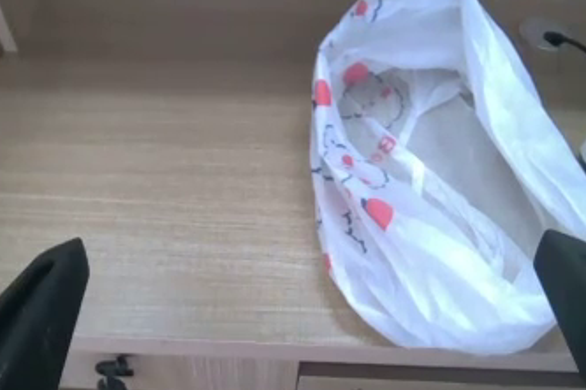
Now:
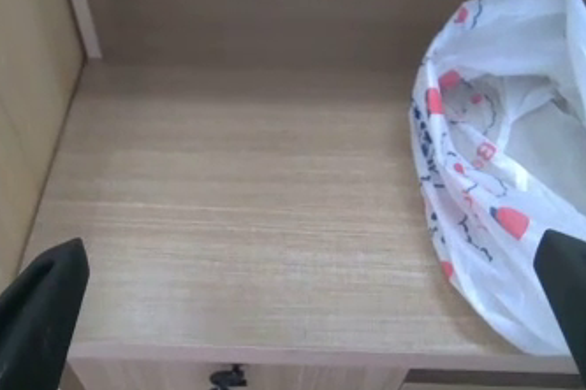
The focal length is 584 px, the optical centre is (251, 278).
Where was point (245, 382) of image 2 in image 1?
[132, 372]
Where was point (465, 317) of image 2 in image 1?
[342, 309]
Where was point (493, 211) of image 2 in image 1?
[363, 203]
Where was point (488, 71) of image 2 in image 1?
[393, 64]
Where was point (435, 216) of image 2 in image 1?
[320, 209]
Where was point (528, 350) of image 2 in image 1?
[399, 343]
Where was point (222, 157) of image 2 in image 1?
[123, 149]
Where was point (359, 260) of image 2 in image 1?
[245, 252]
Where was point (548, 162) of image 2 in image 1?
[448, 156]
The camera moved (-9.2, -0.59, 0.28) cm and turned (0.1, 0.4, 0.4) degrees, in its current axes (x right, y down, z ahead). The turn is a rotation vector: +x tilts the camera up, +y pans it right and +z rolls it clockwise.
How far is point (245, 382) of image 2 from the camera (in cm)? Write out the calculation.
Same point in image 1: (132, 372)
Lens distortion: small
Corrected for the turn = (132, 372) rotated by (-0.1, -0.4, -0.4) degrees = (128, 374)
Shift in x = 128 − 245 = -117 px
Pixels from centre = 128 − 251 = -123 px
Depth = (focal length × move right − pixels from centre × move ahead) ÷ shift = (584 × (-9.2) − (-123) × 0.28) ÷ (-117) = (-5372.8 − (-34.44)) ÷ (-117) = -5338.36 ÷ (-117) = 45.6 cm
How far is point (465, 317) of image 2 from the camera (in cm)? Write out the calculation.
Same point in image 1: (342, 309)
Lens distortion: small
Corrected for the turn = (342, 309) rotated by (-0.1, -0.4, -0.4) degrees = (338, 309)
Shift in x = 338 − 465 = -127 px
Pixels from centre = 338 − 251 = 87 px
Depth = (focal length × move right − pixels from centre × move ahead) ÷ shift = (584 × (-9.2) − 87 × 0.28) ÷ (-127) = (-5372.8 − 24.36) ÷ (-127) = -5397.16 ÷ (-127) = 42.5 cm
